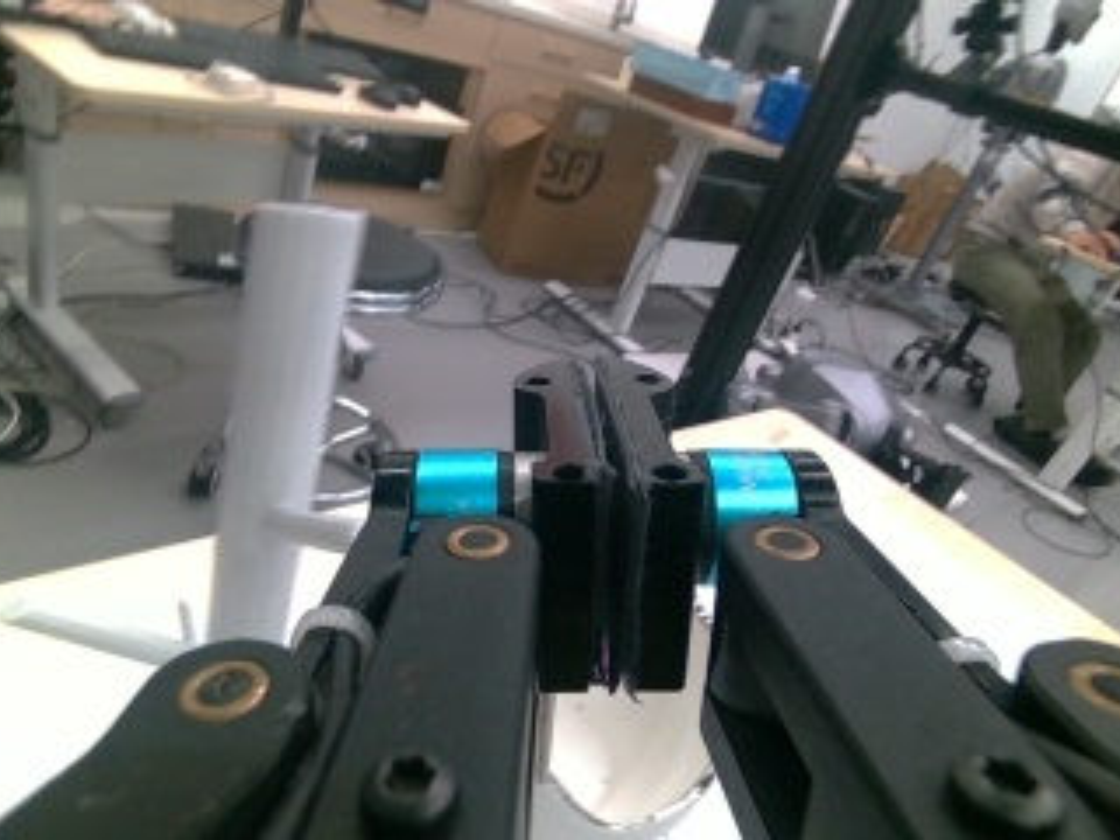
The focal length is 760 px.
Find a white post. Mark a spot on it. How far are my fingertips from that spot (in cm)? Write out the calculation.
Where the fingertips would meet: at (583, 470), depth ~ 11.4 cm
White post: at (302, 250), depth ~ 14.3 cm
Ahead = object depth - fingertip depth = 14.3 - 11.4 = 2.9 cm
Right of the fingertips ~ -5.0 cm
Down from the fingertips ~ -3.9 cm
Straight-line distance = sqrt(ahead**2 + right**2 + down**2) = sqrt(2.9**2 + (-5.0)**2 + (-3.9)**2) = 7.0 cm
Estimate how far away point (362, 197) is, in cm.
270.8
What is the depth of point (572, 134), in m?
2.520
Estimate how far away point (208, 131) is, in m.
1.712
